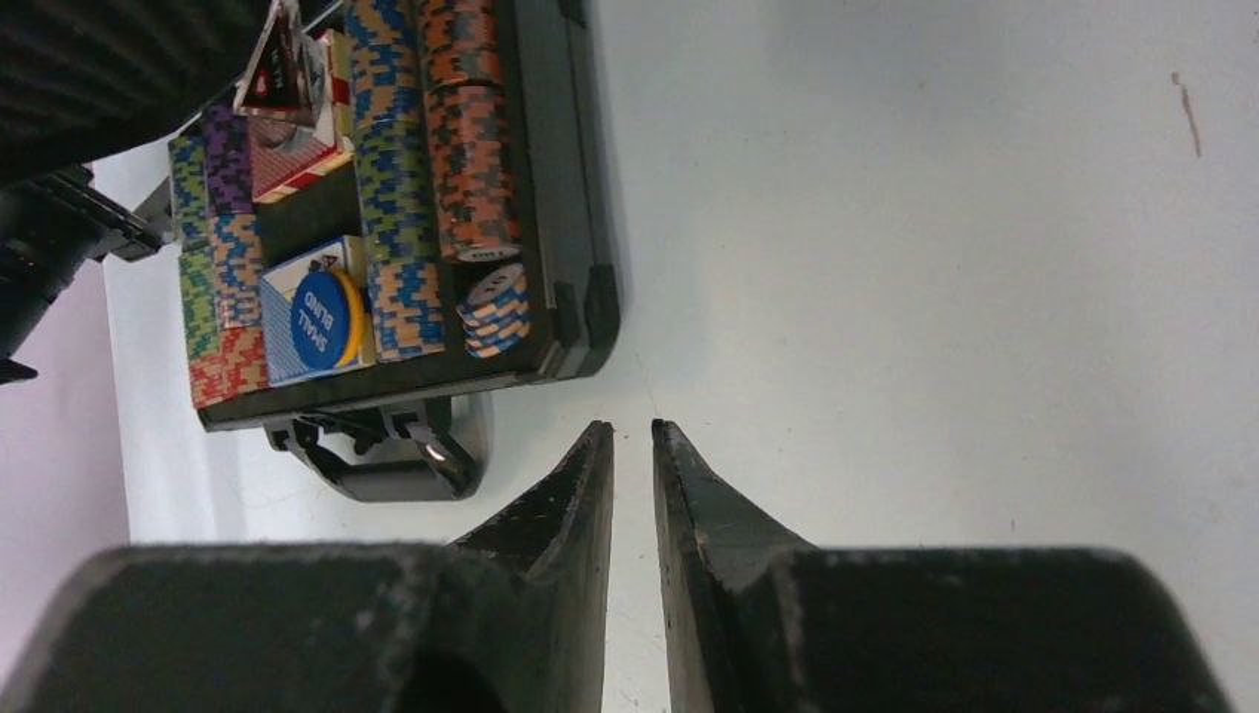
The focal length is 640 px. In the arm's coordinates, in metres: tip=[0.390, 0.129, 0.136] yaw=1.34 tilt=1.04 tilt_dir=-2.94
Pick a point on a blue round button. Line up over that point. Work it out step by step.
Blue round button: at (321, 303)
Where the gripper would land: (815, 407)
Offset right in the picture ≈ -0.224 m
Offset up in the picture ≈ 0.048 m
Picture right, in the arm's axes = (cos(yaw), sin(yaw)) = (cos(1.34), sin(1.34)) = (0.229, 0.973)
Picture up, in the arm's axes = (-sin(yaw), cos(yaw)) = (-0.973, 0.229)
Move = offset right × picture right + offset up × picture up = -0.224 × (0.229, 0.973) + 0.048 × (-0.973, 0.229) = (-0.098, -0.207) m
Target = tip + move = (0.390, 0.129) + (-0.098, -0.207) = (0.292, -0.078) m
Length of the move = √((-0.098)² + (-0.207)²) = 0.229 m
Lined up already (within 0.02 m)? 0.229 ≥ 0.02, so no
